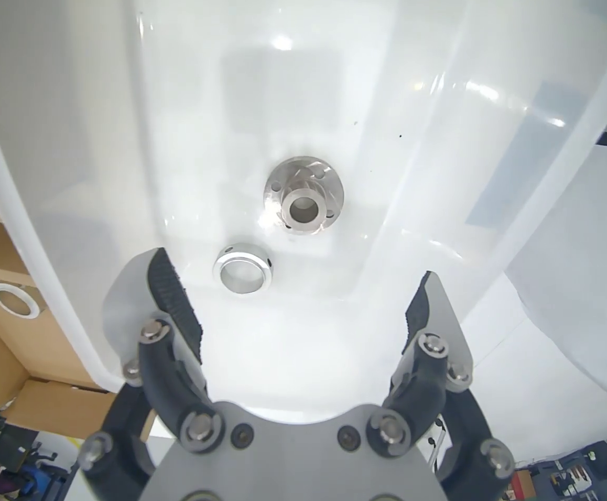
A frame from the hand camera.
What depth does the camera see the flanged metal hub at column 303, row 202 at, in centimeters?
16.3cm, roughly.

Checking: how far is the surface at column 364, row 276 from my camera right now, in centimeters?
It's about 22.7cm away.

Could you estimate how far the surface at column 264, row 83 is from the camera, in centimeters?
Estimated at 14.6cm.

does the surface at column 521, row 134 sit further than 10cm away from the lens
yes

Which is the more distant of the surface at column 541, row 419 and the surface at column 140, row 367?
Probably the surface at column 541, row 419.

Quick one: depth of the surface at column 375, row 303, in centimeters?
The depth is 24.7cm.

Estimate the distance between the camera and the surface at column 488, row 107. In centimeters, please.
Close to 15.2cm.

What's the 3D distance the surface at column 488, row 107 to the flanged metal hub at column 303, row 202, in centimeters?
roughly 12.7cm

